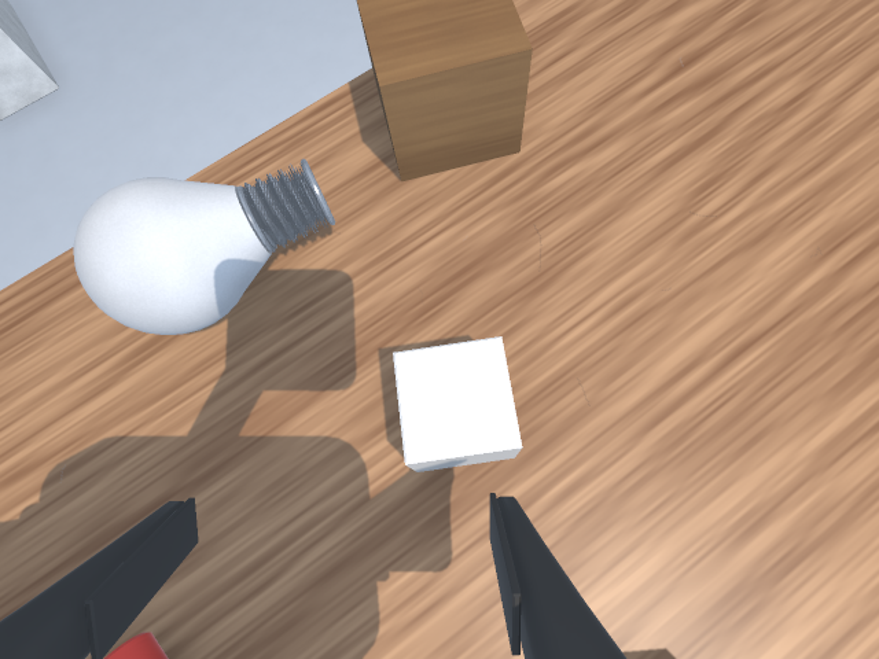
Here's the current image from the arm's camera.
[request] tcp to the block at pixel [448, 80] along the approach axis, how far
(in cm) A rough figure will do.
[reply] 7 centimeters
[request] tcp to the bulb at pixel [188, 245] along the approach axis, how far
(in cm) A rough figure will do.
[reply] 5 centimeters
[request] tcp to the cube at pixel [456, 405] along the approach axis, how far
(in cm) A rough figure will do.
[reply] 3 centimeters
[request] tcp to the spot at [84, 556] along the approach axis, how far
(in cm) A rough figure will do.
[reply] 5 centimeters
[request] tcp to the spot at [772, 317] along the approach axis, how far
(in cm) A rough figure will do.
[reply] 7 centimeters
[request] tcp to the spot at [772, 315] along the approach axis, how far
(in cm) A rough figure will do.
[reply] 7 centimeters
[request] Self-check: in my camera frame, up or down to aim at the block at pixel [448, 80]?
[reply] up
